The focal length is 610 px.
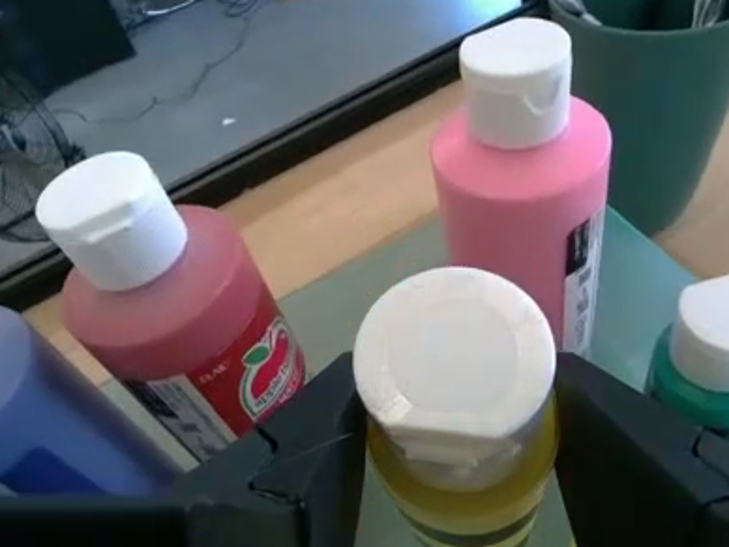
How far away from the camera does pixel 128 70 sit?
8.245 ft

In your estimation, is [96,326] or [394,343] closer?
[394,343]

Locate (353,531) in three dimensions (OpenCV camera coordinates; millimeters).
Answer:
(-2, 37, 88)

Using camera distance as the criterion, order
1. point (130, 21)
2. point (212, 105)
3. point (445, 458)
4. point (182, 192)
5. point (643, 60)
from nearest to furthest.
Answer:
point (445, 458)
point (643, 60)
point (182, 192)
point (212, 105)
point (130, 21)

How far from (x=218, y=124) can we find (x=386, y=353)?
6.988ft

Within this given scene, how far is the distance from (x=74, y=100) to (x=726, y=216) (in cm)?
258.5

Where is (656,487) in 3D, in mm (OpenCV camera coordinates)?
(32, 23, 64)

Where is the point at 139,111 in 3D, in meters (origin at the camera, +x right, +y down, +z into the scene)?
(-0.820, -0.594, 2.266)

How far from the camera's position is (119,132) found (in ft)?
7.196

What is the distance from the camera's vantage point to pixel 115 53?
100.87 inches

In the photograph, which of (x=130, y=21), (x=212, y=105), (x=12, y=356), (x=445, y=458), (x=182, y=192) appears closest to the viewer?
(x=445, y=458)

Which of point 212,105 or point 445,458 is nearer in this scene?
point 445,458

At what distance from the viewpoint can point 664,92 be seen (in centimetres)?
23.0

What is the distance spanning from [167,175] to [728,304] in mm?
1956

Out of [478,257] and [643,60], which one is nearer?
[478,257]

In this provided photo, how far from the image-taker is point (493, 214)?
0.158 m

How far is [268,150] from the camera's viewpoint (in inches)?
15.66

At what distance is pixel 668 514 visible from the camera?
0.203 feet

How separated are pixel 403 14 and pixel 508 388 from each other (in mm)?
2500

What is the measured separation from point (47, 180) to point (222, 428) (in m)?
1.641

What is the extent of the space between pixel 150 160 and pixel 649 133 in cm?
198.4

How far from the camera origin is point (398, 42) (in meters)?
2.217

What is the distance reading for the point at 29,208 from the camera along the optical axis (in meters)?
1.720
